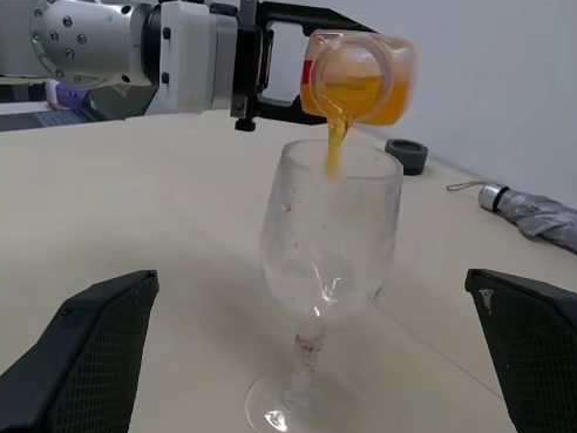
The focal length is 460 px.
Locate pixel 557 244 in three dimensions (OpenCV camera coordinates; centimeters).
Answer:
(30.8, 3.3, 54.3)

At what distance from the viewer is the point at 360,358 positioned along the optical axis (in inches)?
13.45

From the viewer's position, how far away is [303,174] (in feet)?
0.666

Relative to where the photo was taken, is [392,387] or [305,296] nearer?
[305,296]

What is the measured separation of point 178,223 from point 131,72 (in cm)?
23.4

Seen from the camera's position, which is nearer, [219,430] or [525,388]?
[525,388]

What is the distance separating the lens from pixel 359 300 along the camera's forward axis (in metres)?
0.229

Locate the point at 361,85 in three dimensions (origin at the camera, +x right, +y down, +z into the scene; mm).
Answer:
(34, -62, 225)

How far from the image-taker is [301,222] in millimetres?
212

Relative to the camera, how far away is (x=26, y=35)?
261 mm

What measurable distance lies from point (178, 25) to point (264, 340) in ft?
0.742

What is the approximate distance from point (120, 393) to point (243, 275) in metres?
0.338

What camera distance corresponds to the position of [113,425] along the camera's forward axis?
0.073m

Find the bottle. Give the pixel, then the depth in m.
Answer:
[360, 78], 0.225 m

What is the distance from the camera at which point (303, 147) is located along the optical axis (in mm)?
221

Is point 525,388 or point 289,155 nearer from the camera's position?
point 525,388

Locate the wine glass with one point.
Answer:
(324, 264)

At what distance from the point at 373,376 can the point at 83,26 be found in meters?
0.288

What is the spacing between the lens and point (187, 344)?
13.01 inches
